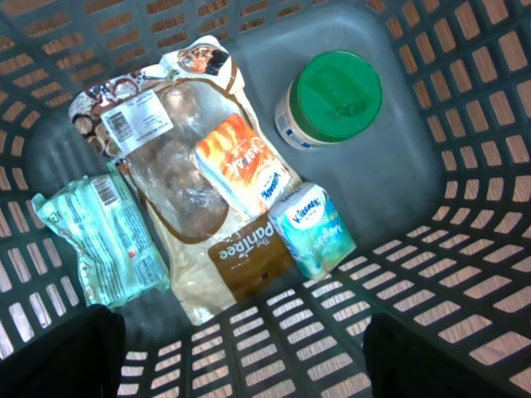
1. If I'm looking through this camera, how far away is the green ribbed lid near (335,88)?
261 mm
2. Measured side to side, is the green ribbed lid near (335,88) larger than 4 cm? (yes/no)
yes
